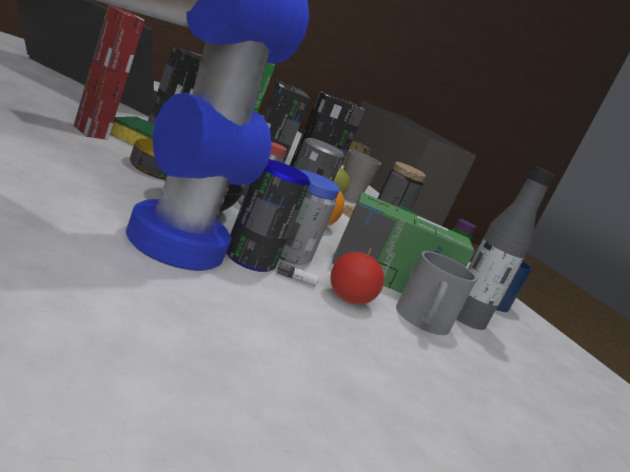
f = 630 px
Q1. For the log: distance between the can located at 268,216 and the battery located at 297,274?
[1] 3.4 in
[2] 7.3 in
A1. 1

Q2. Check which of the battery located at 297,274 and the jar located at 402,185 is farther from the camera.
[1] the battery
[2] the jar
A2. 2

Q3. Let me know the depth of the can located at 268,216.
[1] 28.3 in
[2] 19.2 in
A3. 1

